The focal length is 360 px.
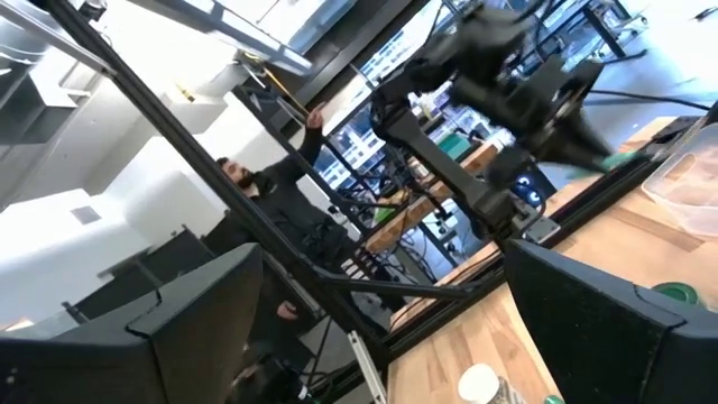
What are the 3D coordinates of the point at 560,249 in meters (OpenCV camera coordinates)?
(0.370, 0.091, 0.663)

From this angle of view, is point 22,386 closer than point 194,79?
Yes

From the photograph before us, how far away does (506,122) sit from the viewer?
1.435 ft

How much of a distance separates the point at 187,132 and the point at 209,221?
309.0cm

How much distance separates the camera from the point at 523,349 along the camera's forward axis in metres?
0.53

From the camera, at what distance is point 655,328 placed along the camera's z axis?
0.06m

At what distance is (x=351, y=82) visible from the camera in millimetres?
4401

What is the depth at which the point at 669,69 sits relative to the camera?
312.0 cm

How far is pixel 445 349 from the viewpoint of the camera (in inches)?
26.41

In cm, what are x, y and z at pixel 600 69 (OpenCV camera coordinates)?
(28.4, -15.2, 42.3)

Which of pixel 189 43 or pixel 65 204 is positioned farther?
pixel 65 204

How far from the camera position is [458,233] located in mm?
2661

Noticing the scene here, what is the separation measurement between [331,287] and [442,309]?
0.23m

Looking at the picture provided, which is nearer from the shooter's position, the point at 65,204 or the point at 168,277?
the point at 168,277

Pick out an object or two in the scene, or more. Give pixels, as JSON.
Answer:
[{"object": "person", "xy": [242, 178]}]

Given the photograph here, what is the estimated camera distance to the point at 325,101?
445.9 cm

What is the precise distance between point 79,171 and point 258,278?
14.309 feet

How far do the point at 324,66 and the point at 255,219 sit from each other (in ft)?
13.21
